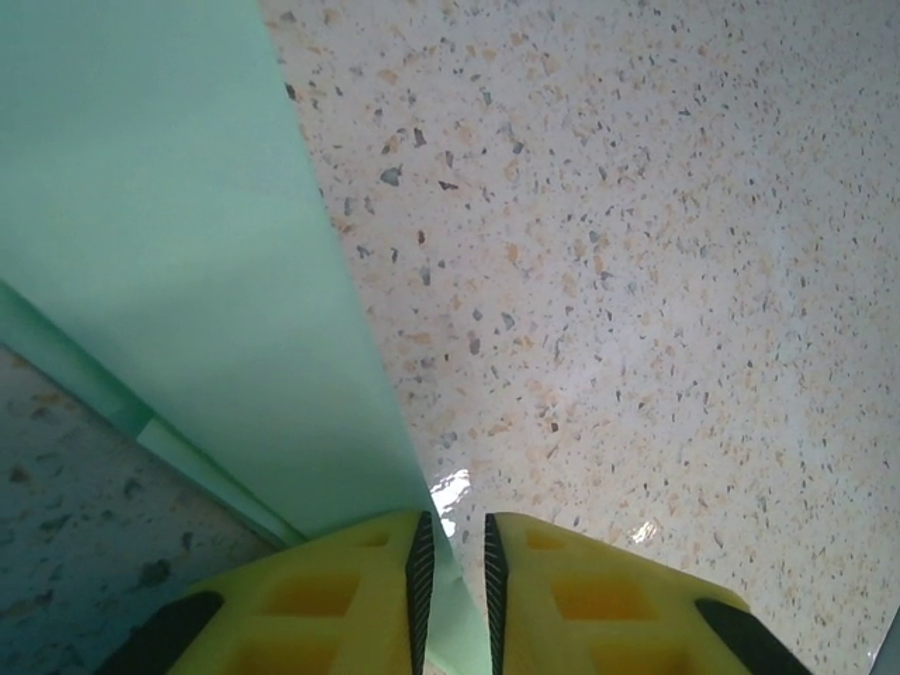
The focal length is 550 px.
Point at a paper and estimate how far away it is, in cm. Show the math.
Position in the image: (166, 238)
Edges: (42, 317), (325, 216)
Size in pixels = sqrt((325 - 42)^2 + (317 - 216)^2) = 300 px
True size ≈ 4.1 cm
Distance from the camera = focal length * true size / size in pixels = 550 * 4.1 / 300 = 7.5 cm
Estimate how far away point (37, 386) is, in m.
0.067
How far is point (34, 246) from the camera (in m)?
0.068
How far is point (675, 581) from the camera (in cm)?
6.6
